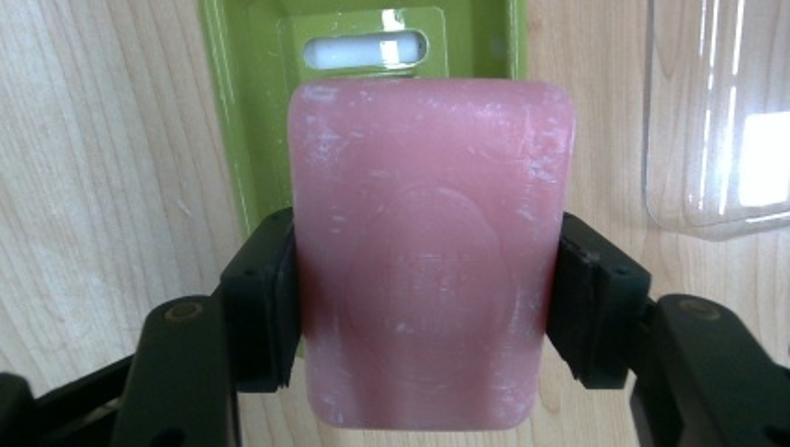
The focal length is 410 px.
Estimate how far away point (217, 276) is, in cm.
15.8
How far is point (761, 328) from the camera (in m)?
0.212
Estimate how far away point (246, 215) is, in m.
0.123
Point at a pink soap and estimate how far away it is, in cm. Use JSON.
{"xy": [429, 159], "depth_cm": 6.8}
